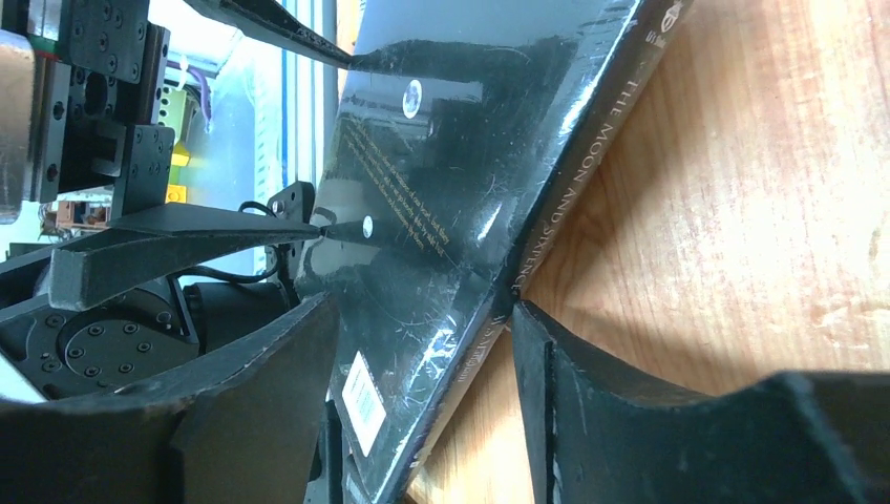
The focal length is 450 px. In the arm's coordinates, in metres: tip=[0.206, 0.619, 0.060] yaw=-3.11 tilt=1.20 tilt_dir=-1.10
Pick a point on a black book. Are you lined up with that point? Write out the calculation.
Black book: pixel (441, 158)
Where the gripper would land if lowered vertically: (433, 303)
Gap right in the image ≈ 0.004 m
Gap up in the image ≈ 0.050 m
Image right, in the arm's axes = (cos(yaw), sin(yaw)) = (cos(-3.11), sin(-3.11)) = (-1.000, -0.032)
Image up, in the arm's axes = (-sin(yaw), cos(yaw)) = (0.032, -1.000)
Move = gap right × image right + gap up × image up = 0.004 × (-1.000, -0.032) + 0.050 × (0.032, -1.000) = (-0.002, -0.050) m
Goal = tip + move = (0.206, 0.619) + (-0.002, -0.050) = (0.204, 0.569) m
Length of the move = √((-0.002)² + (-0.050)²) = 0.050 m
Lined up (within 0.02 m)? 0.050 ≥ 0.02, so no
